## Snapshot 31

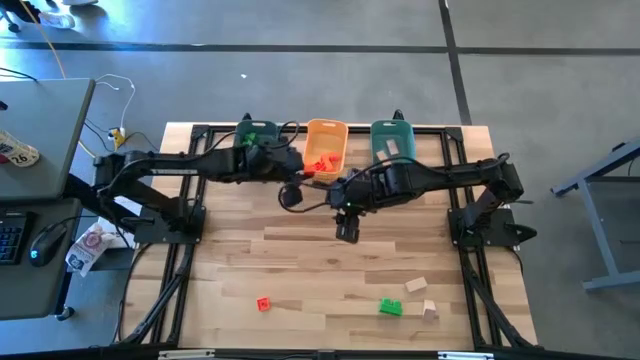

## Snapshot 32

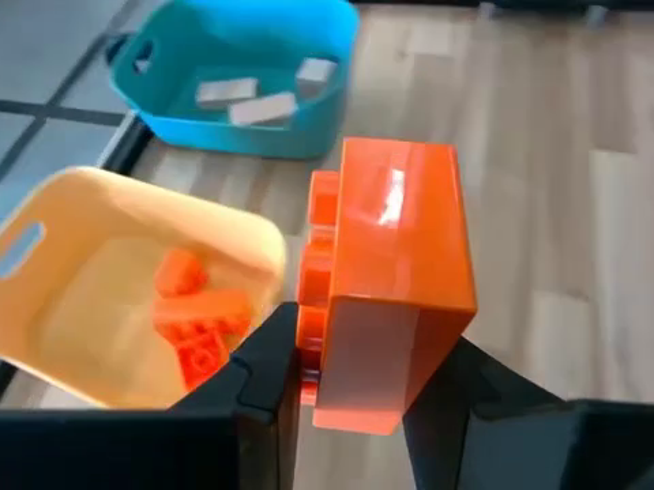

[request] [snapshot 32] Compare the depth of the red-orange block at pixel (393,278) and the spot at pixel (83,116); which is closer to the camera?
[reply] the red-orange block at pixel (393,278)
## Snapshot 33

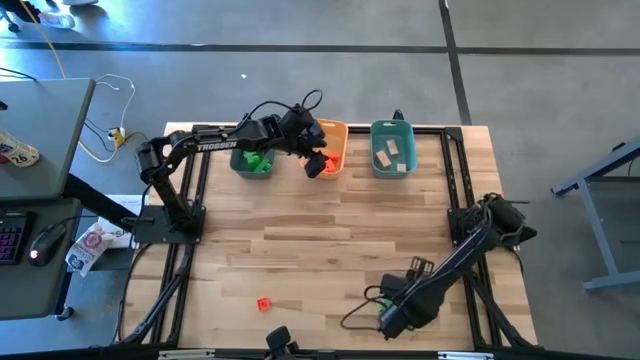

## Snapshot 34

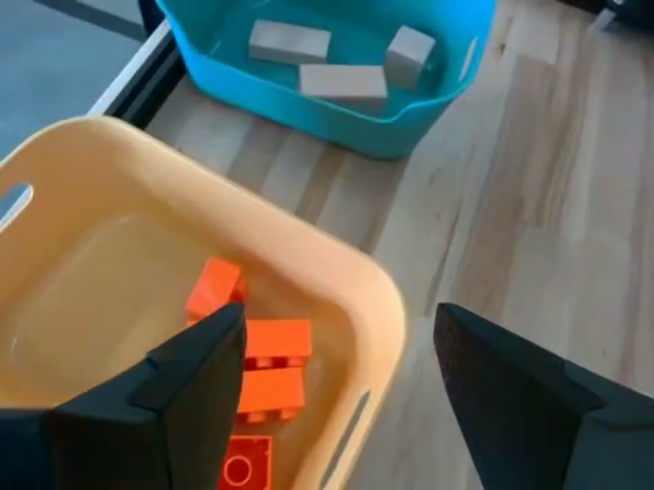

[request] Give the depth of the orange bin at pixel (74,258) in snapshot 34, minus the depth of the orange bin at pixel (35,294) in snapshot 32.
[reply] -6.6 cm
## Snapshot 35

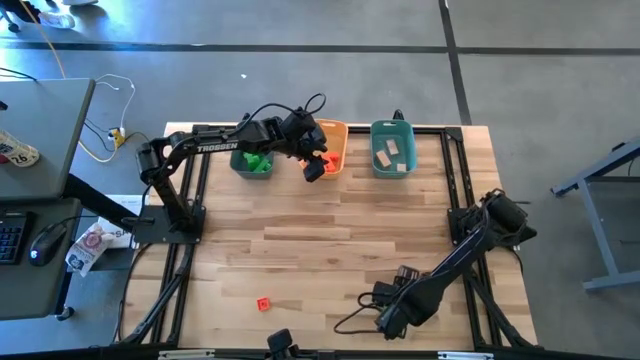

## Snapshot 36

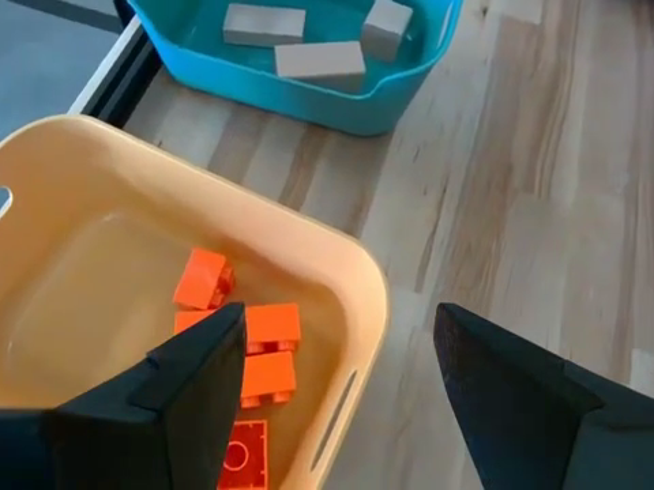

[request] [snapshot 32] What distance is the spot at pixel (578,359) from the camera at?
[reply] 29.6 cm
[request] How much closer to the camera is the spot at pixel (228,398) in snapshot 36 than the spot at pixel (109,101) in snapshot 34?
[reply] 21.4 cm
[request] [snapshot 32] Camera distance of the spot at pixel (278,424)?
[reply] 6.2 cm
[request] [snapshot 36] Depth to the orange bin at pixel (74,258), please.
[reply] 26.2 cm
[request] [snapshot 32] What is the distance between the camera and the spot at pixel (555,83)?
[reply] 42.9 cm
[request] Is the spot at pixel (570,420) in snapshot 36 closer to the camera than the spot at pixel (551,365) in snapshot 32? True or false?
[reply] true
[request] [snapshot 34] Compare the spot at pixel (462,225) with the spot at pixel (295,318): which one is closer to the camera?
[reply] the spot at pixel (295,318)
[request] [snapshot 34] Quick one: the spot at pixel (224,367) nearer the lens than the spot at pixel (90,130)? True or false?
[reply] true
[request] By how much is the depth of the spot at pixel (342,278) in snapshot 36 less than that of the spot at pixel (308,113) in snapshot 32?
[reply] 11.9 cm
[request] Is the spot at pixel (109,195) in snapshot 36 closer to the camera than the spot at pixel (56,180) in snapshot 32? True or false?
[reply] true
